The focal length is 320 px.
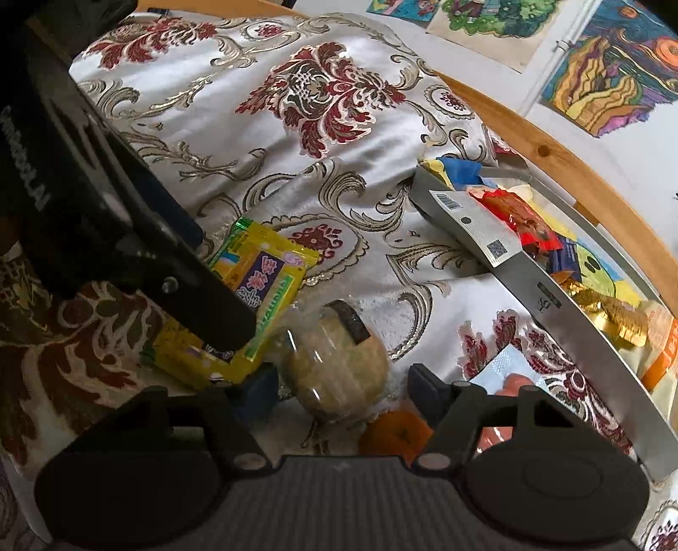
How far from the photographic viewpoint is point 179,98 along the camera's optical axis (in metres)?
0.239

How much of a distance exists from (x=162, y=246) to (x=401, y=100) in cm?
33.1

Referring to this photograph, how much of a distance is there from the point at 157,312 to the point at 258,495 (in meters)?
0.133

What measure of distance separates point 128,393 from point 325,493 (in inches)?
4.22

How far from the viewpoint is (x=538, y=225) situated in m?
0.249

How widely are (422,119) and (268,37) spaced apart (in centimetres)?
24.0

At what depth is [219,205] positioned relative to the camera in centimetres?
20.7

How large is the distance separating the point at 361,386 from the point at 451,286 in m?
0.103

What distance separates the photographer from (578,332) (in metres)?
0.169

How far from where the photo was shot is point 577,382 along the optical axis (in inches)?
6.39

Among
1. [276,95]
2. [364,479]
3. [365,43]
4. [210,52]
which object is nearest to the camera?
[364,479]

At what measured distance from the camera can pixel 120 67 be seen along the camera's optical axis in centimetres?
20.3

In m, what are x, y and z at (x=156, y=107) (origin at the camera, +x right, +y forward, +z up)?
(-0.183, 0.228, 0.184)

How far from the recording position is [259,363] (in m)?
0.143

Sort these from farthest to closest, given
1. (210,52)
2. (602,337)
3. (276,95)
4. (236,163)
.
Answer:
(210,52) → (276,95) → (236,163) → (602,337)

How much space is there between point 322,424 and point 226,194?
169mm

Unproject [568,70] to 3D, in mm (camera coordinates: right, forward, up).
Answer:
(388, 326, 384)

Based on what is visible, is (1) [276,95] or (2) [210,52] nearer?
(1) [276,95]

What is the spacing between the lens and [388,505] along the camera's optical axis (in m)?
0.044

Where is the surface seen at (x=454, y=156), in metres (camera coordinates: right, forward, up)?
(0.123, 0.306, 0.150)

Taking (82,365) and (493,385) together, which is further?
(493,385)

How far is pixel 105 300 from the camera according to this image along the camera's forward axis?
0.128 metres

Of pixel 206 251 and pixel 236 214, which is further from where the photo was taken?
pixel 236 214
